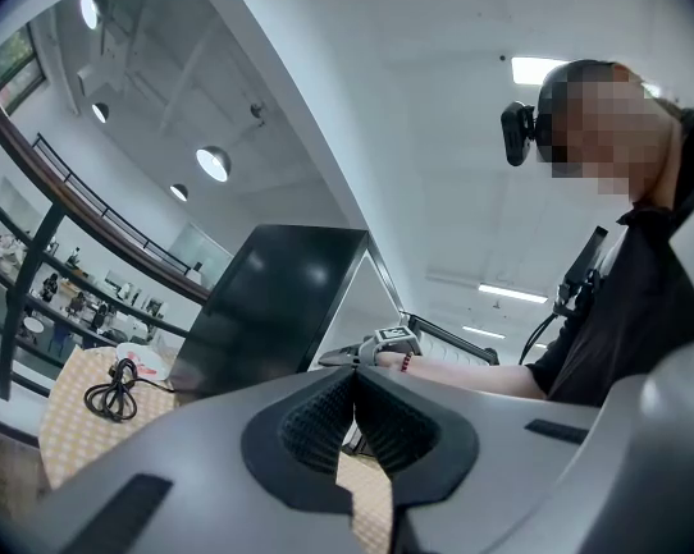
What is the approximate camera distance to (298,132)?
45.39 inches

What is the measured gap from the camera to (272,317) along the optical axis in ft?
1.004

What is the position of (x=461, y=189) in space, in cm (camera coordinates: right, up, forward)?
(175.3, 132.5, 253.4)

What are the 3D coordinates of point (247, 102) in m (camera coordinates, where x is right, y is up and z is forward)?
(-1.361, 2.348, 1.894)

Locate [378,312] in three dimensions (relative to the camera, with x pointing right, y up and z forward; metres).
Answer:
(0.101, -0.116, 0.614)

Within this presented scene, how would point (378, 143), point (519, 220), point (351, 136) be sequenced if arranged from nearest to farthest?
point (351, 136) < point (378, 143) < point (519, 220)

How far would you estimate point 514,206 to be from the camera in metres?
2.276

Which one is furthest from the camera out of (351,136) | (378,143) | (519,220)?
(519,220)

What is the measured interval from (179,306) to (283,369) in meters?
5.351

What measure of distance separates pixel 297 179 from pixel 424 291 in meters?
4.097

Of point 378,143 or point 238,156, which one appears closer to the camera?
point 378,143

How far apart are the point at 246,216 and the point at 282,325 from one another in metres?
5.071

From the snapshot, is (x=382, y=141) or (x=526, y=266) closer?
(x=382, y=141)

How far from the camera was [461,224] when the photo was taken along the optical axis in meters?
3.052

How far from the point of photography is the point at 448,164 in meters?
2.292

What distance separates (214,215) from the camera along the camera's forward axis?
4.639m

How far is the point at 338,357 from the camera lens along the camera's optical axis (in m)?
0.352

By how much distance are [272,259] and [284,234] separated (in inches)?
2.57

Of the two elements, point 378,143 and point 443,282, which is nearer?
point 378,143

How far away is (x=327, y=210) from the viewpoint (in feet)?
11.689

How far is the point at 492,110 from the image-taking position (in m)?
1.421

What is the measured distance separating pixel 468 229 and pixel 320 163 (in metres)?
2.939

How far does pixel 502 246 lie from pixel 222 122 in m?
5.248
